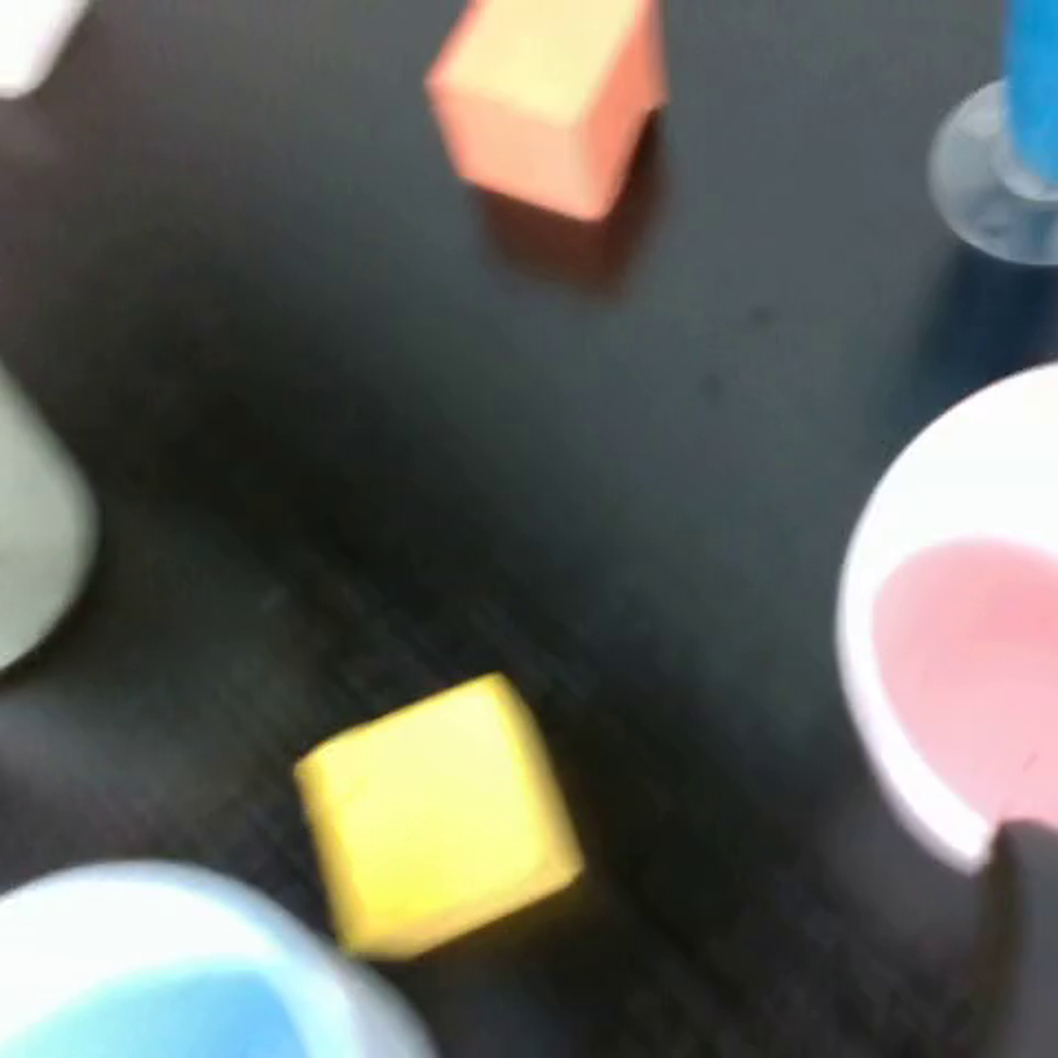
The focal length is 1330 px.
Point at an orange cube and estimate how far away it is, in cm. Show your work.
Position in the image: (545, 89)
Opposite edges: (435, 110), (651, 110)
Size in pixels = 651 - 435 = 216 px
Physical size ≈ 5.6 cm
Distance = focal length × physical size / size in pixels = 1330 × 5.6 / 216 = 34.5 cm
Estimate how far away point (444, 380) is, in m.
0.326
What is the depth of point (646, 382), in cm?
32.4
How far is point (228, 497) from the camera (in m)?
0.317
